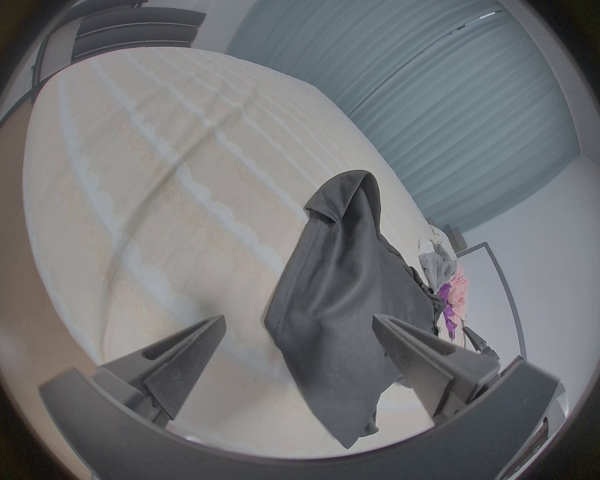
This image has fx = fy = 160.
Judging by eye, the spot at pixel [191, 357] is 55 millimeters from the camera.
Seen from the camera, the spot at pixel [274, 105] lies at a depth of 297 millimeters.
Seen from the camera, the spot at pixel [223, 156] lies at a depth of 158 millimeters.
Depth-wise, of the spot at pixel [431, 276] and the spot at pixel [175, 131], the nearer is the spot at pixel [175, 131].
Measured from the camera, the closer of the spot at pixel [264, 142] and the spot at pixel [417, 123] is the spot at pixel [264, 142].
distance from the spot at pixel [274, 105] to the spot at pixel [223, 156] is roughly 253 millimeters
The distance from the spot at pixel [431, 276] to the spot at pixel [417, 123] is 1339 millimeters.
